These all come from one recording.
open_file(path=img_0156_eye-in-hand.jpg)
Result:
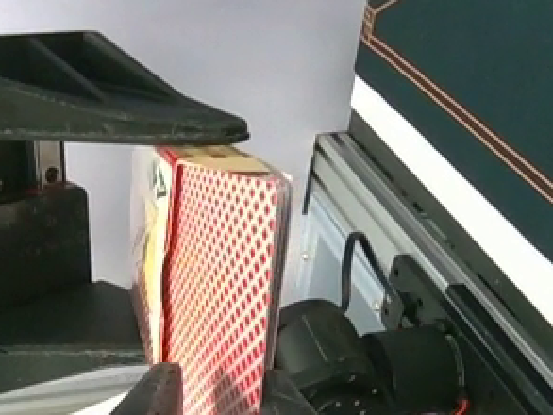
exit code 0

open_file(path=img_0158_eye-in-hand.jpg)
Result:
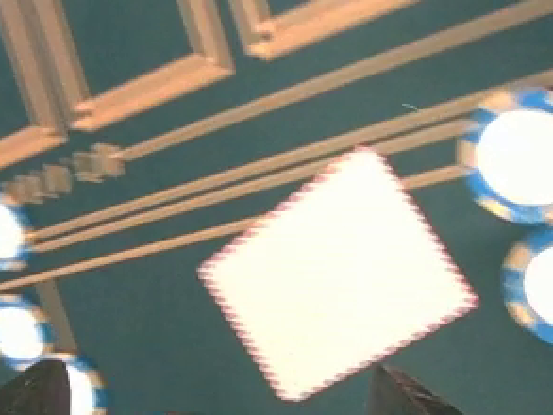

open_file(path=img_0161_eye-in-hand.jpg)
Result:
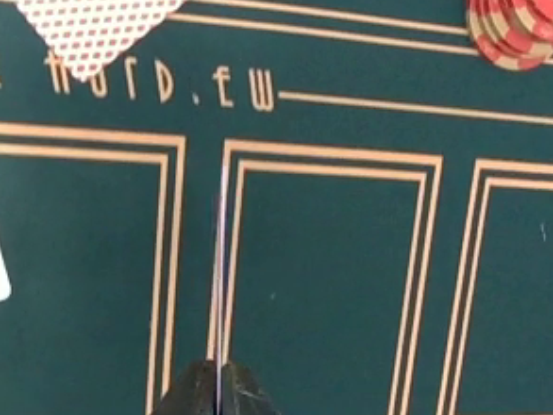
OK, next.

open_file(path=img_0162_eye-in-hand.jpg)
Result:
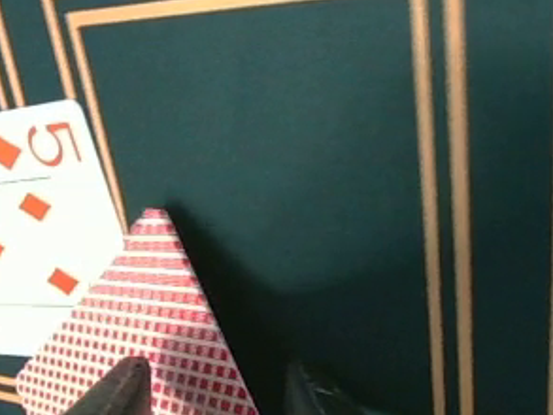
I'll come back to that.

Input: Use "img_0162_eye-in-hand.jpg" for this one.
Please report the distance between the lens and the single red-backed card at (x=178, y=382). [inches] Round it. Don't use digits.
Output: Six inches
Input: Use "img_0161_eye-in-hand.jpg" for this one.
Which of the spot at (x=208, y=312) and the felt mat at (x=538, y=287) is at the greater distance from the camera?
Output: The felt mat at (x=538, y=287)
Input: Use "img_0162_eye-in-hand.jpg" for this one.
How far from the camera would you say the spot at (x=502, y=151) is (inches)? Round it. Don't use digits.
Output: Five inches
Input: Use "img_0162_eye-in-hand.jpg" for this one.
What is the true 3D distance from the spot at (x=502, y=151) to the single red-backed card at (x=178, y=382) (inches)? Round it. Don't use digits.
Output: Three inches
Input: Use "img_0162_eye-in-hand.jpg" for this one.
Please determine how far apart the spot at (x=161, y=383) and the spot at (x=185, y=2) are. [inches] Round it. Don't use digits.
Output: Three inches
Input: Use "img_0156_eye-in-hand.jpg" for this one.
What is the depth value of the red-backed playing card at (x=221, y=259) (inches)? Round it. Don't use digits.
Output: Seven inches
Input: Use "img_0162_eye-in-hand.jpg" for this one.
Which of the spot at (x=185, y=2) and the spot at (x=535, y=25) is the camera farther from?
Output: The spot at (x=185, y=2)
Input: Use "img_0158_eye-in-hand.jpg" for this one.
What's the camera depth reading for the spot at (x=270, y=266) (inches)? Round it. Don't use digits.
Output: Eleven inches
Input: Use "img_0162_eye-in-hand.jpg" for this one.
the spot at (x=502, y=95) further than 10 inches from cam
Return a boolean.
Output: False
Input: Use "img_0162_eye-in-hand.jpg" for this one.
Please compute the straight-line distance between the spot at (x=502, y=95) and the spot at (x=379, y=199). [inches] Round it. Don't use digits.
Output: One inch
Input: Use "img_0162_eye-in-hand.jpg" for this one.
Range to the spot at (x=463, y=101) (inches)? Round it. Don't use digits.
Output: Five inches
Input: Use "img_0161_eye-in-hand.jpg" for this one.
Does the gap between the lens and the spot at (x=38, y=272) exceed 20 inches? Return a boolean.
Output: False
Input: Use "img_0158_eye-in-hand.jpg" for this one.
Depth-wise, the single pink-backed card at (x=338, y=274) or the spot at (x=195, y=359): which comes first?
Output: The single pink-backed card at (x=338, y=274)
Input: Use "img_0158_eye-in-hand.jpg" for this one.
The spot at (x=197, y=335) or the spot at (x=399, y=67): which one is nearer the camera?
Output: The spot at (x=399, y=67)
